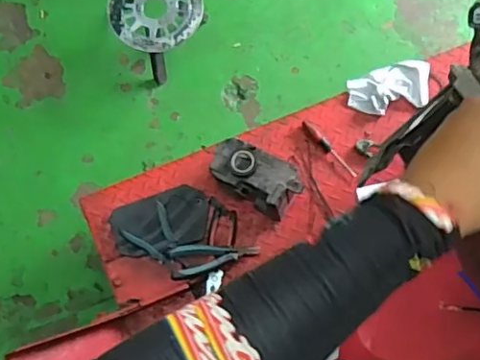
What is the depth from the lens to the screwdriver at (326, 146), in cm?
123.6
